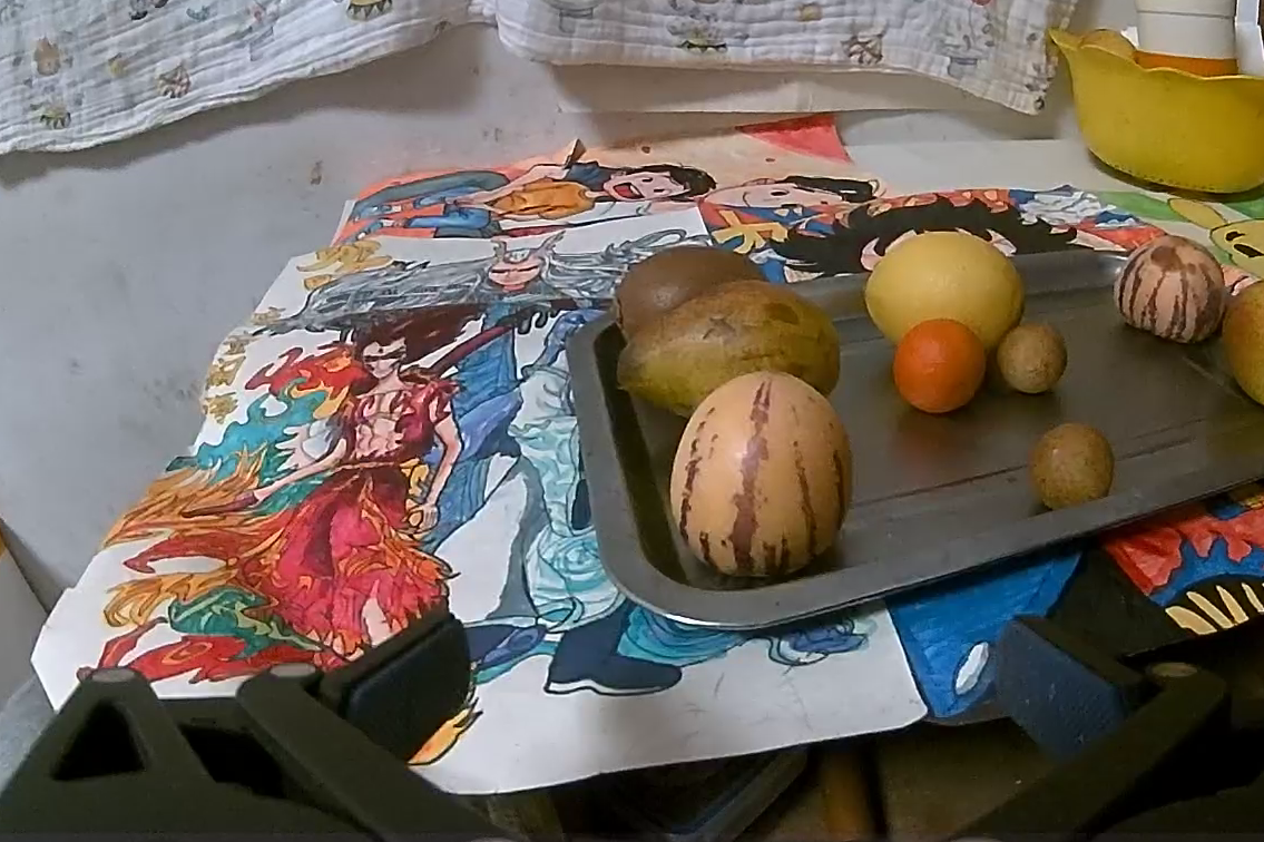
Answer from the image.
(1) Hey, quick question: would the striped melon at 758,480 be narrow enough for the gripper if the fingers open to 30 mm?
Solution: no
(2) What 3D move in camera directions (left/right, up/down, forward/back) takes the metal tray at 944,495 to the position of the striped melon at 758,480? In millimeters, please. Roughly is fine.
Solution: 62 left, 9 up, 54 back
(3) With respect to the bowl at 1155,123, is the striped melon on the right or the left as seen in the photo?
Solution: left
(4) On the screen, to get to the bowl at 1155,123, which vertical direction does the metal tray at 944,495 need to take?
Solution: up
